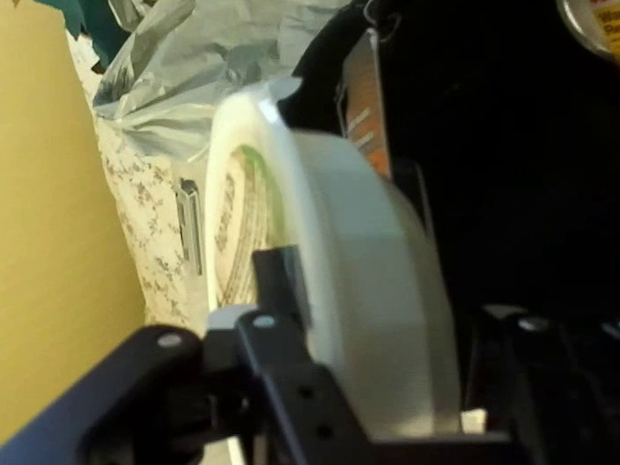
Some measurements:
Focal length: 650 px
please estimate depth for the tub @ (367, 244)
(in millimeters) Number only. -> 141
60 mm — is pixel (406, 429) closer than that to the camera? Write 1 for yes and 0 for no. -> 0
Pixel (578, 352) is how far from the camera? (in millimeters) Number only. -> 124
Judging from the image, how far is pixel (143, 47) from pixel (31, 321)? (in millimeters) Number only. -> 1172
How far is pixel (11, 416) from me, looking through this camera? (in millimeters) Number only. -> 1570
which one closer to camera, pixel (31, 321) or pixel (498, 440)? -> pixel (498, 440)
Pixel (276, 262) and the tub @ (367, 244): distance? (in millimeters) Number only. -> 26
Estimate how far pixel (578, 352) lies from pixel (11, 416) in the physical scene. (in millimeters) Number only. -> 1713
